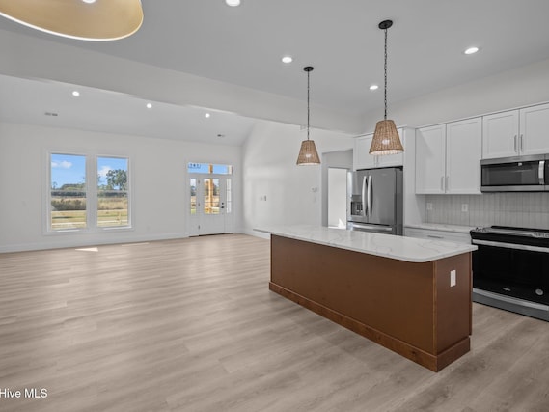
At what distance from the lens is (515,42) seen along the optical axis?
10.4 ft

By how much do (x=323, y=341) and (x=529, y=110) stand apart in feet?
11.3

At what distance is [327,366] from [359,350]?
1.26 feet

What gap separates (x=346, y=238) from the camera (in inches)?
116

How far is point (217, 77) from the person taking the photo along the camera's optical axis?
408cm

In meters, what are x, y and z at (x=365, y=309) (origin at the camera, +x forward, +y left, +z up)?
(2.76, -0.83, -0.95)

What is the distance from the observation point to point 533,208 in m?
3.70

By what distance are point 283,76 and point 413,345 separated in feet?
11.4

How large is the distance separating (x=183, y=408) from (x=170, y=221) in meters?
7.56

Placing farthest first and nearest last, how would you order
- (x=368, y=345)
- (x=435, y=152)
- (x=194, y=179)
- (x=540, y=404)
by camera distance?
1. (x=194, y=179)
2. (x=435, y=152)
3. (x=368, y=345)
4. (x=540, y=404)

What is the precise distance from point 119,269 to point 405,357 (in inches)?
184

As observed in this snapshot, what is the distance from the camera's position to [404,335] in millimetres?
2438

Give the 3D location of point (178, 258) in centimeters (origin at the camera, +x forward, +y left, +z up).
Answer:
(614, 202, -109)

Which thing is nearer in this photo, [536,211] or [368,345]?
[368,345]

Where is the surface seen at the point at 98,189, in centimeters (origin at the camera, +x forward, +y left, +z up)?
(788, 473, 44)

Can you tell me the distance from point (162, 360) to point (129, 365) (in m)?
0.24

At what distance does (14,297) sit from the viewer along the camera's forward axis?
12.2 ft

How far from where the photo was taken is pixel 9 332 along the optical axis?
2.76 m

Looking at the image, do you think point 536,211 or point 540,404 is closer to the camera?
point 540,404

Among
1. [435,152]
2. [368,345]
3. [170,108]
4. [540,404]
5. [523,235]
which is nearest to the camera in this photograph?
[540,404]

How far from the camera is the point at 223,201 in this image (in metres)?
9.87

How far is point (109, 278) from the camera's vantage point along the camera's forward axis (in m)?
4.61

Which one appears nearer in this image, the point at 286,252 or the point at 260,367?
the point at 260,367
